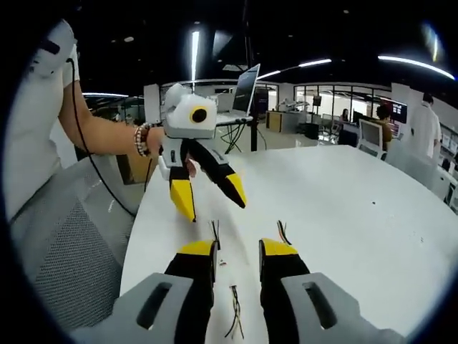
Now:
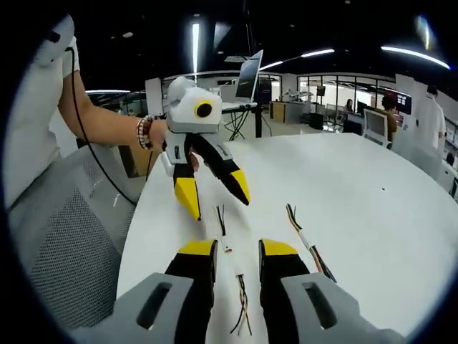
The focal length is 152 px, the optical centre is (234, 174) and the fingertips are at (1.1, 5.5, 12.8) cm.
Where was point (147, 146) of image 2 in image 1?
[145, 153]
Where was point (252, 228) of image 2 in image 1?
[245, 243]
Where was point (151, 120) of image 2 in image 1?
[148, 128]
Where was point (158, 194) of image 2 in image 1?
[156, 204]
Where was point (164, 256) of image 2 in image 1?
[162, 263]
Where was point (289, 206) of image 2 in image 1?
[280, 222]
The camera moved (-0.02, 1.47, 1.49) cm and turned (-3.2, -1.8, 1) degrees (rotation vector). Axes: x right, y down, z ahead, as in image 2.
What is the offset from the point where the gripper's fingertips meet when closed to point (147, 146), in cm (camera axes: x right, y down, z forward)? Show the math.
Match in image 1: (145, 153)
Lens distortion: too large to triangulate
Estimated depth ~ 24.8 cm
Right of the camera ~ -16.5 cm
Down from the camera ~ -5.3 cm
Offset = (right, down, depth) - fingertips = (-16.5, -5.3, 24.8) - (1.1, 5.5, 12.8) = (-17.6, -10.8, 12.0) cm
Is that point where the fingertips would close? no
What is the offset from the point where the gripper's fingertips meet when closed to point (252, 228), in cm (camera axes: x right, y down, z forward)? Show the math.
Match in image 1: (245, 243)
Lens distortion: small
Without the rotation = (245, 243) rotated by (3.2, 1.8, -1) degrees = (251, 233)
Disparity in y = 233 - 228 = 5 px, too small to triangulate
Estimated depth ~ 22.1 cm
Right of the camera ~ 2.8 cm
Down from the camera ~ 8.3 cm
Offset = (right, down, depth) - fingertips = (2.8, 8.3, 22.1) - (1.1, 5.5, 12.8) = (1.7, 2.8, 9.3) cm
Is that point where the fingertips would close? no
